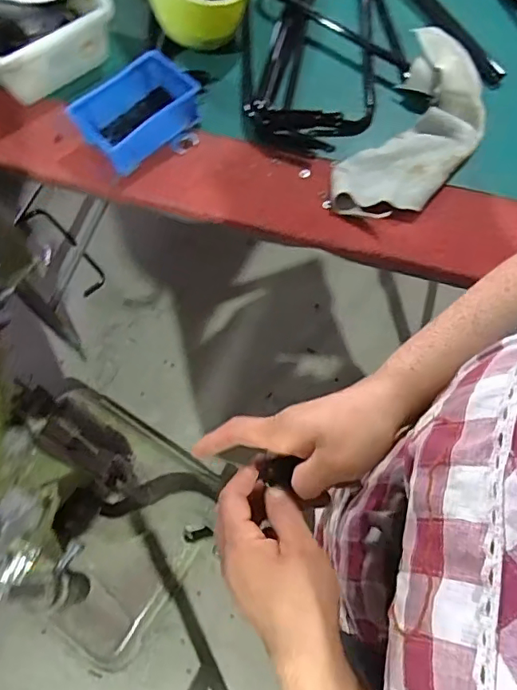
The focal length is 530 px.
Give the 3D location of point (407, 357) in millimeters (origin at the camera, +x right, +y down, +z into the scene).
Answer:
(107, 9, 375)

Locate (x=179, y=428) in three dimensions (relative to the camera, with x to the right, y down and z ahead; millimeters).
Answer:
(-217, 230, 1486)

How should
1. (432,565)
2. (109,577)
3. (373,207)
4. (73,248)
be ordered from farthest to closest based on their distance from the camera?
1. (73,248)
2. (109,577)
3. (373,207)
4. (432,565)

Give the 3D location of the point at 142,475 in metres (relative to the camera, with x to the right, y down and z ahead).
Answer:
(-0.279, 0.314, 1.304)

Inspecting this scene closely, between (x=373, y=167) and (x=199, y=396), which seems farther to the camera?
(x=199, y=396)

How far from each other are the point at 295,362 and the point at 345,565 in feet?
3.762

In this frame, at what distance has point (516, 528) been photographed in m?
0.229

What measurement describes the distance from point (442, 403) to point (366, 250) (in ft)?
1.179

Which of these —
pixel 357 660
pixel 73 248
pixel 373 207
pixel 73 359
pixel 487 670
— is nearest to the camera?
pixel 487 670

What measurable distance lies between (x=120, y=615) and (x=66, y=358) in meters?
0.672

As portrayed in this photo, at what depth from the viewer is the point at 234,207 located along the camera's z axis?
654 millimetres

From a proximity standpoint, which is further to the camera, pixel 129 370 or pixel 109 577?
pixel 129 370

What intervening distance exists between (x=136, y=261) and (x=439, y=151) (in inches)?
47.06

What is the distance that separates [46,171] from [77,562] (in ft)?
2.923

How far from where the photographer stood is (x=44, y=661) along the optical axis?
4.174 ft

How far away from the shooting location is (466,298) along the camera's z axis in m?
0.391

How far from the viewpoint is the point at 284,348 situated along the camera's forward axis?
157.8 cm

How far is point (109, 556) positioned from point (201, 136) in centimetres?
96.3

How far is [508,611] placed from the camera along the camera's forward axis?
21.7cm

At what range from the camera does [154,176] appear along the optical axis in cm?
66.7

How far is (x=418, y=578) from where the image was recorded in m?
0.264

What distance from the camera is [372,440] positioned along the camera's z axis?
35.0 cm

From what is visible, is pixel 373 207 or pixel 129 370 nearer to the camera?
pixel 373 207
